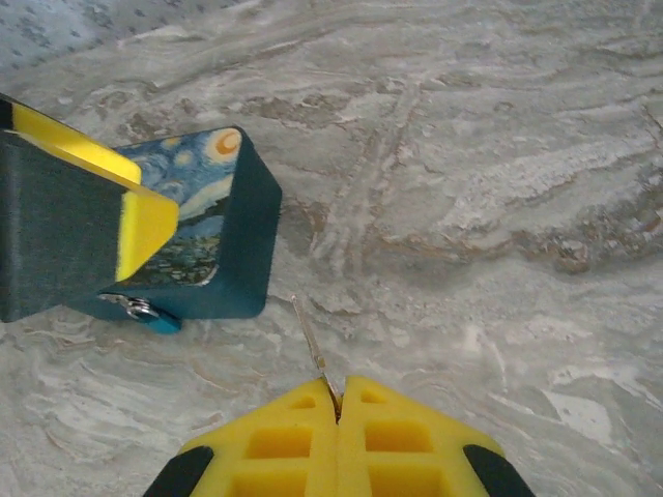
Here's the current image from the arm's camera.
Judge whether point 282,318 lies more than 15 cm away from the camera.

yes

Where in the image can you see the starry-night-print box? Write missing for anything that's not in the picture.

223,222

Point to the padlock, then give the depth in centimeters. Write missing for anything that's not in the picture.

146,309, 29.9 cm

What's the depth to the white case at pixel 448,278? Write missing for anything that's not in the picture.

missing

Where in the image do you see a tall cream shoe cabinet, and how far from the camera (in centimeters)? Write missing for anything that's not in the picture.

missing

